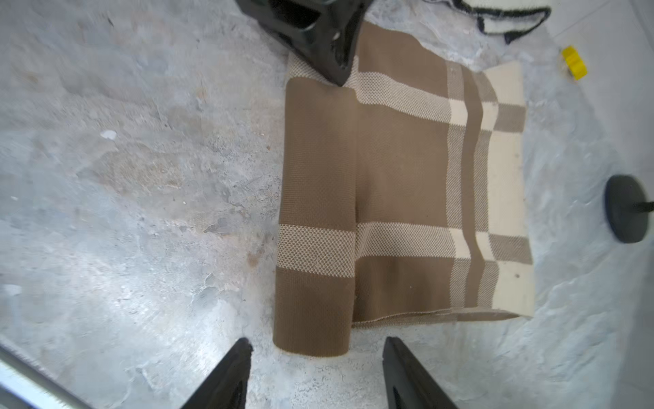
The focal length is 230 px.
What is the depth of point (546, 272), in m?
0.328
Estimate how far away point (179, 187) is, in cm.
18.3
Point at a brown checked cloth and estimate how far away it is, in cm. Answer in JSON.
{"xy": [405, 243], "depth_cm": 23.9}
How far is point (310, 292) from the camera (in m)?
0.176
